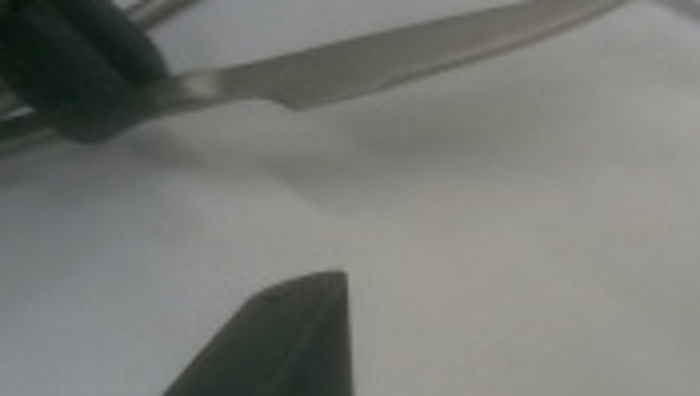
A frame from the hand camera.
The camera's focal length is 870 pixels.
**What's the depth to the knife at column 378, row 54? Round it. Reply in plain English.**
Approximately 25 centimetres.

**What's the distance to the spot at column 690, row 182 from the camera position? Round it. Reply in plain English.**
Looks like 21 centimetres.

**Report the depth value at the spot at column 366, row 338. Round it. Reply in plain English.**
It's roughly 21 centimetres from the lens.

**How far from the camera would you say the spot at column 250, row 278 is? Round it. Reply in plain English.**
Roughly 23 centimetres.

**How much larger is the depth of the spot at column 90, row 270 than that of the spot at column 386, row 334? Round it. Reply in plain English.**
Just about 4 centimetres.

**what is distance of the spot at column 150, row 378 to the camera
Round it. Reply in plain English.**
Approximately 22 centimetres.

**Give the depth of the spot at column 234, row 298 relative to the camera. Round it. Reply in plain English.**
I'd estimate 23 centimetres.

